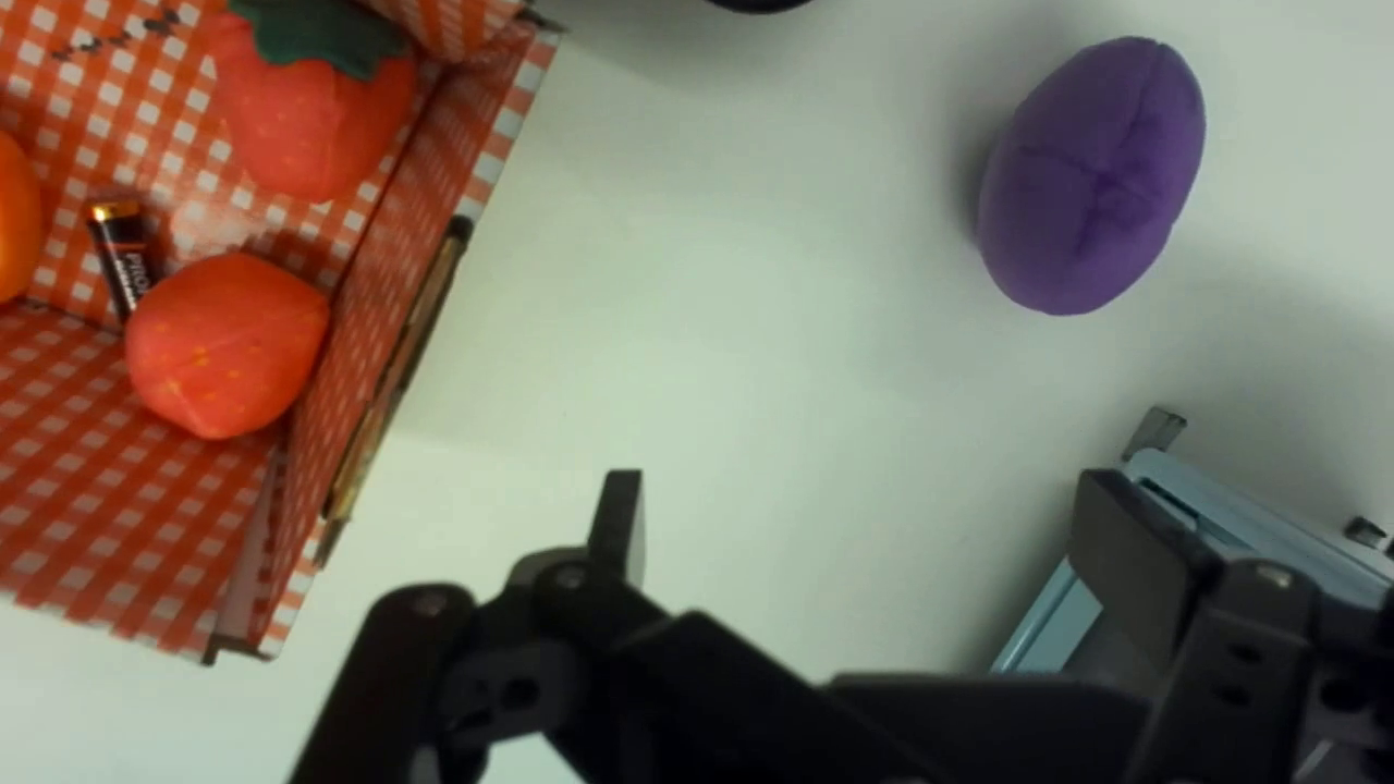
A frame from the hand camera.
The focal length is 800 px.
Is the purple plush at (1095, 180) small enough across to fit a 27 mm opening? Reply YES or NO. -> NO
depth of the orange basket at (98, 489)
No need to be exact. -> 217 mm
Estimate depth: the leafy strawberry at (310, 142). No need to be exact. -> 204 mm
